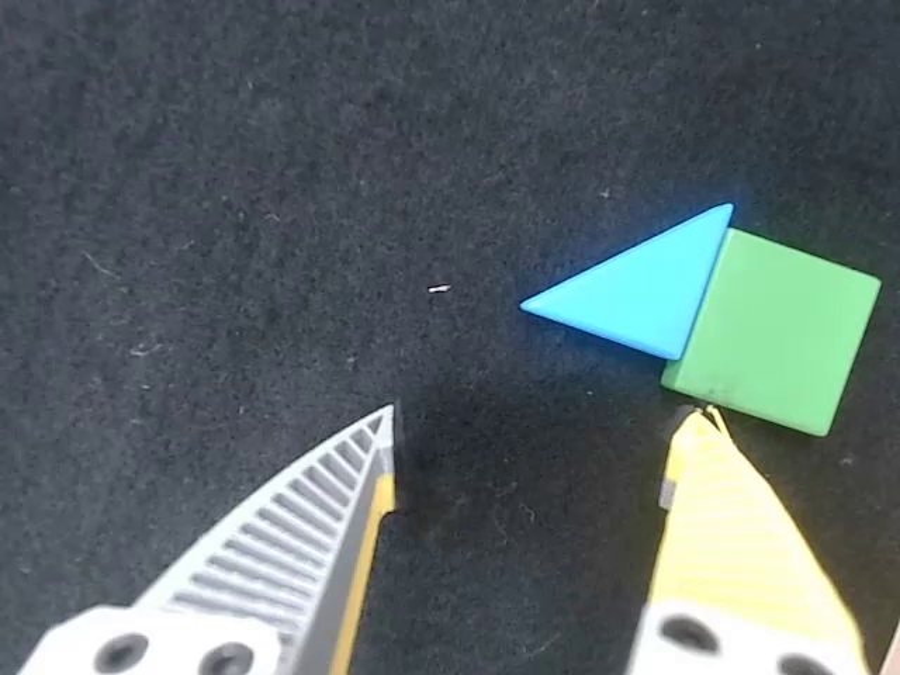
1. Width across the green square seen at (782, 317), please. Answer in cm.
3
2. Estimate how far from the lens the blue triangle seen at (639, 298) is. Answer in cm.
13
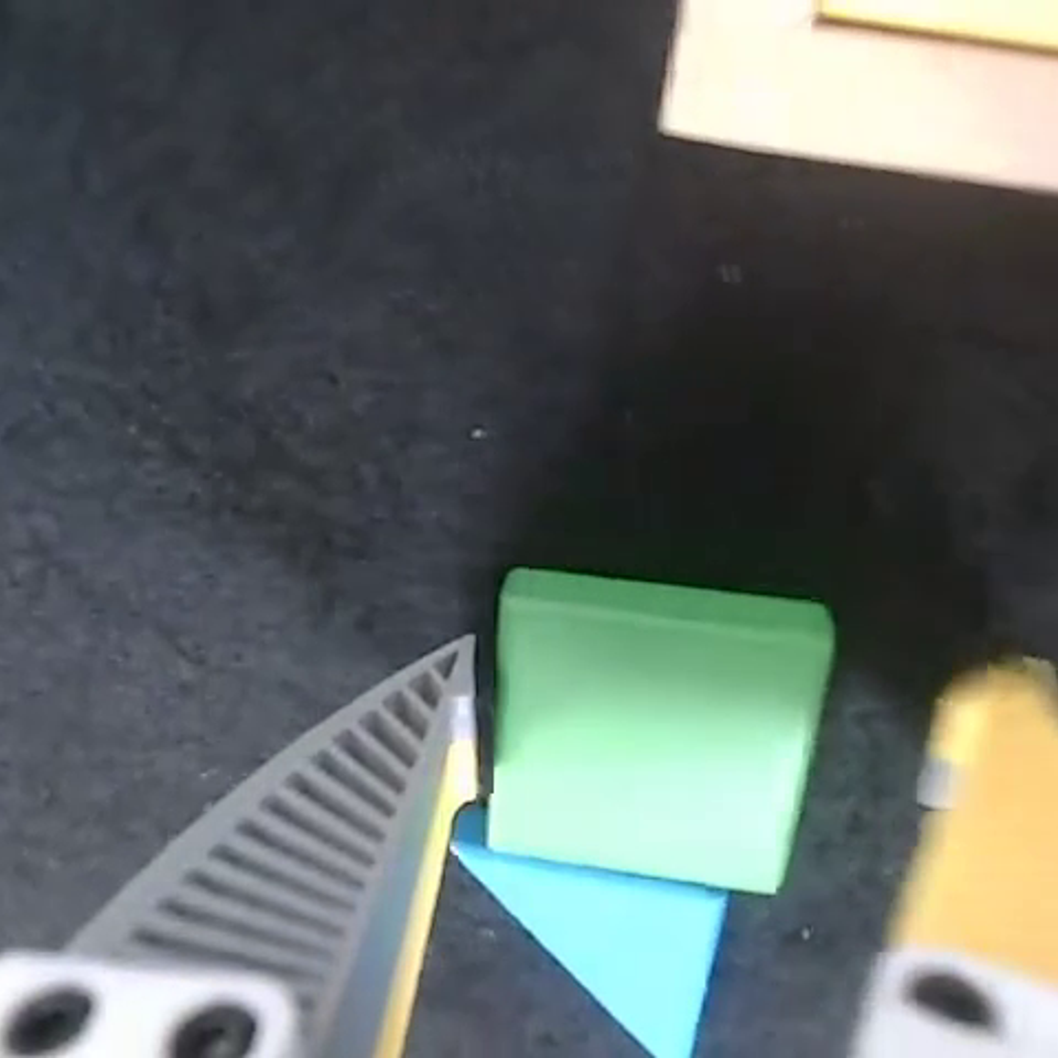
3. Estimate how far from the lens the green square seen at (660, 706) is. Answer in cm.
10
